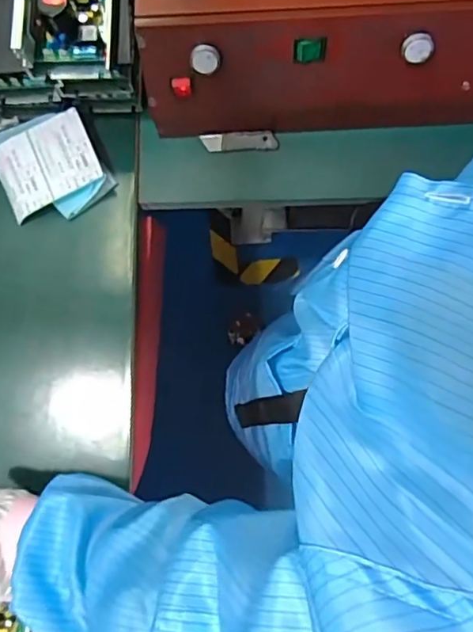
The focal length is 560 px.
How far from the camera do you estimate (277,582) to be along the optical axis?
0.823 feet

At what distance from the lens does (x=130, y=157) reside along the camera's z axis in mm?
649

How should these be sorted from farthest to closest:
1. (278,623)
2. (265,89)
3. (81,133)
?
(81,133) > (265,89) > (278,623)

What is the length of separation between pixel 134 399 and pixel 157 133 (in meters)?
0.305

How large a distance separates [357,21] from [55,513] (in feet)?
1.583

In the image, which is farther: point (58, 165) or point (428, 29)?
point (58, 165)

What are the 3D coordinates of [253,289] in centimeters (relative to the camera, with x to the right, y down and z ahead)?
(4.1, -6.7, 138.1)

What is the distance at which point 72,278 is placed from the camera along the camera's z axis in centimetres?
63.5

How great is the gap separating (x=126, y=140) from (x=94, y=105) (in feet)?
0.171

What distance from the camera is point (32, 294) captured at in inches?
24.70

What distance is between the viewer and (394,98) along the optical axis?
1.862ft

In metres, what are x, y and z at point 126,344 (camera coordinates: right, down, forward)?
(-0.127, 0.031, 0.651)

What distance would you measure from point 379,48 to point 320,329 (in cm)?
28.5

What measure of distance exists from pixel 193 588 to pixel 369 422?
146mm

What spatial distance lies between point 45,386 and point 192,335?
67.6cm

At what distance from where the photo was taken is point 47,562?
16.29 inches

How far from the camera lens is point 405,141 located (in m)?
0.631

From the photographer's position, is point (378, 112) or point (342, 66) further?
point (378, 112)

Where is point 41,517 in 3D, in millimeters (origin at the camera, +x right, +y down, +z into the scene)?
(-141, 145, 419)

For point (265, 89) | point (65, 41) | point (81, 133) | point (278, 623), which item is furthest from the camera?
point (81, 133)

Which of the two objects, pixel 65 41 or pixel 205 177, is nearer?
pixel 65 41

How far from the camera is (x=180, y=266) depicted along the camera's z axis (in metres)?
1.336

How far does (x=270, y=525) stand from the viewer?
32.3cm
